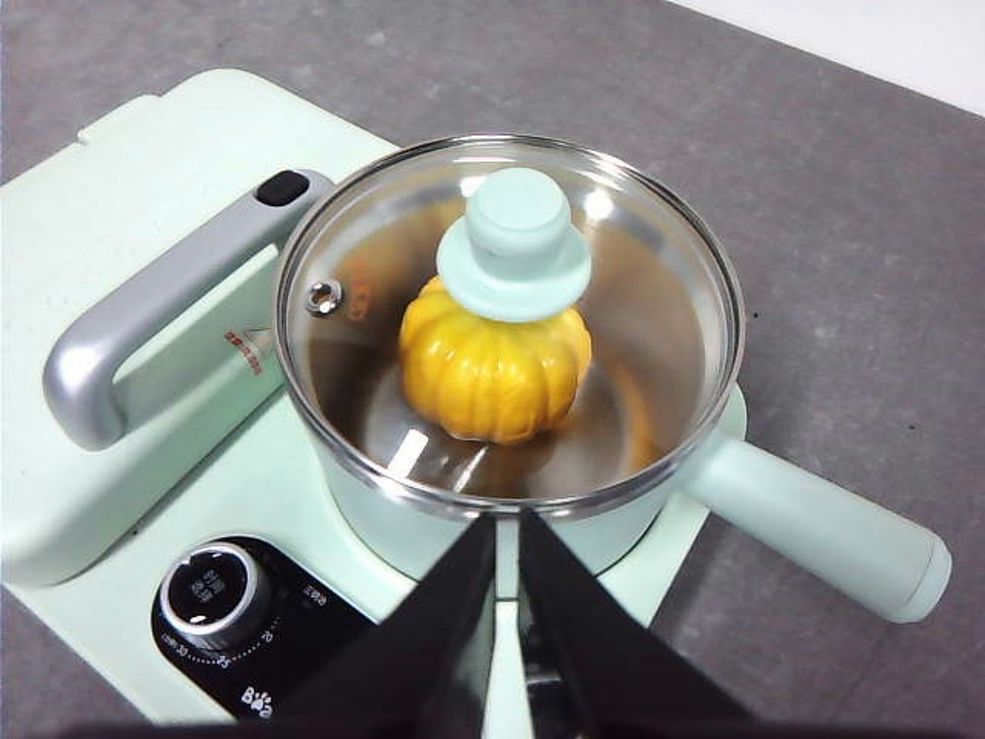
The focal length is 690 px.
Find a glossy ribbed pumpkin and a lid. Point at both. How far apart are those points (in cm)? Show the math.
Glossy ribbed pumpkin: pixel (494, 381), depth ≈ 26.8 cm
Lid: pixel (657, 307), depth ≈ 26.5 cm
Difference in the image plane ≈ 6.9 cm
Depth difference = 26.8 - 26.5 = 0.3 cm
Straight-line distance = √(difference in the image plane² + depth difference²) = √(6.9² + 0.3²) = 6.9 cm
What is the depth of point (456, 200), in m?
0.28
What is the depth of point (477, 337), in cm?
27.1
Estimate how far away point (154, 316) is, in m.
0.25
